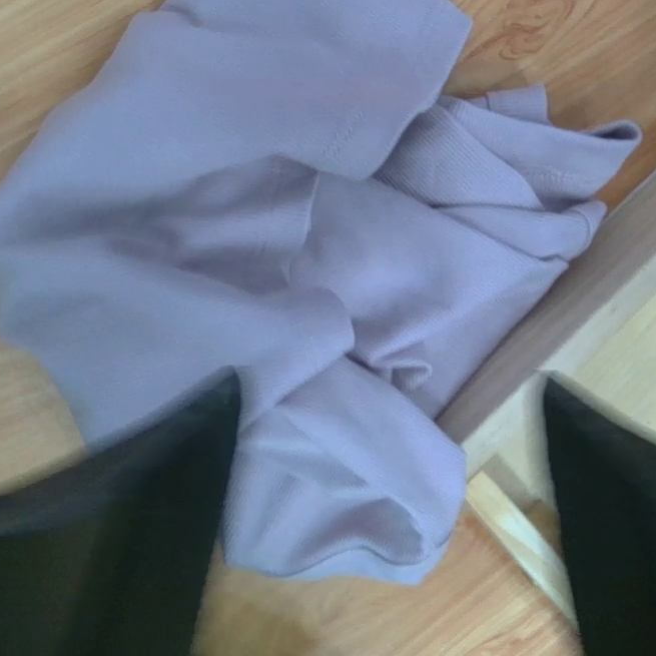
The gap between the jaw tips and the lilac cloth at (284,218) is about ninety-eight millimetres.
